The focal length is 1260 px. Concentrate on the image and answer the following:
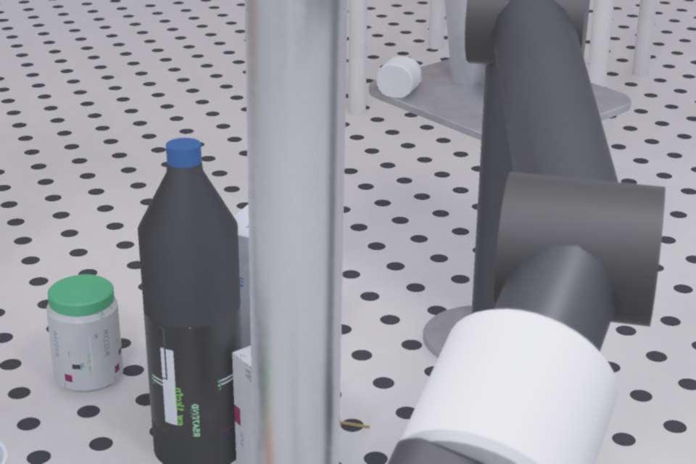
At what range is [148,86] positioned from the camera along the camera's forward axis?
2142 millimetres

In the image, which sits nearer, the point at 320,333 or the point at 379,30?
the point at 320,333

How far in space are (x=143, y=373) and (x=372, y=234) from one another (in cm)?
41.6

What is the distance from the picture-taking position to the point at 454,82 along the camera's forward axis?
129.2 centimetres

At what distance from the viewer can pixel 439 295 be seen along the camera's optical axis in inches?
58.50

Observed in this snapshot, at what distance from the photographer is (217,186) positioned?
1.766 metres

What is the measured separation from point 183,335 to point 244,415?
98 millimetres

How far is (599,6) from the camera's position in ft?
5.888

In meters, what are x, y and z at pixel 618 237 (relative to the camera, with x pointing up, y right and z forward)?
(-0.002, 0.116, 0.542)

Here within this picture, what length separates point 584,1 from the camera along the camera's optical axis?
734 mm

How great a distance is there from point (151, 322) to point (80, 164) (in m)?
0.763

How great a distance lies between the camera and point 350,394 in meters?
1.294

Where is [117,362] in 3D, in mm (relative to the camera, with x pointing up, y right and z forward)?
(-135, -238, 1299)

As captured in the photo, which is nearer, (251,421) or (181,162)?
(181,162)

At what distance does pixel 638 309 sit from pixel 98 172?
1.353m

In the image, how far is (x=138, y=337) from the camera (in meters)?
1.395

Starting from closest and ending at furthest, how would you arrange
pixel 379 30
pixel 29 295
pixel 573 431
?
pixel 573 431 → pixel 29 295 → pixel 379 30
